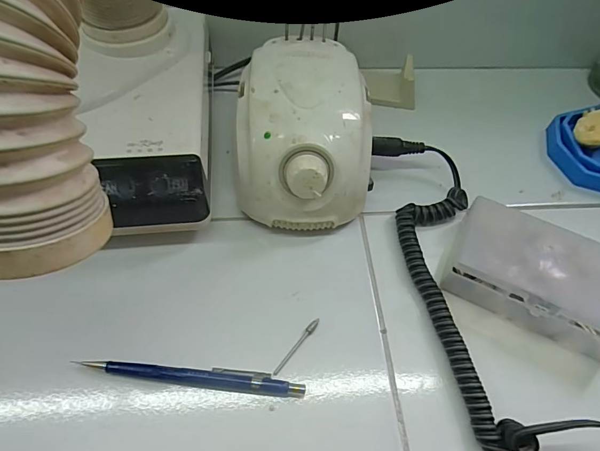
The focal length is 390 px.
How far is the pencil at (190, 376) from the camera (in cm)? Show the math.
Edges: (77, 363), (306, 389)
Actual size across the view ≈ 14.2 cm
Size in pixels = √((306 − 77)² + (389 − 363)²) = 230 px
Distance from the camera = focal length × actual size ÷ size in pixels = 390 × 14.2 ÷ 230 = 24.1 cm
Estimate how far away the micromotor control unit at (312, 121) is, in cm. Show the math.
Edges: (303, 35), (303, 230)
Actual size across the view ≈ 15.1 cm
Size in pixels = 230 − 35 = 195 px
Distance from the camera = focal length × actual size ÷ size in pixels = 390 × 15.1 ÷ 195 = 30.2 cm
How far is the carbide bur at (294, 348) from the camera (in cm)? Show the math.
Edges: (318, 318), (274, 376)
Actual size across the view ≈ 4.8 cm
Size in pixels = √((318 − 274)² + (376 − 318)²) = 73 px
Distance from the camera = focal length × actual size ÷ size in pixels = 390 × 4.8 ÷ 73 = 25.6 cm
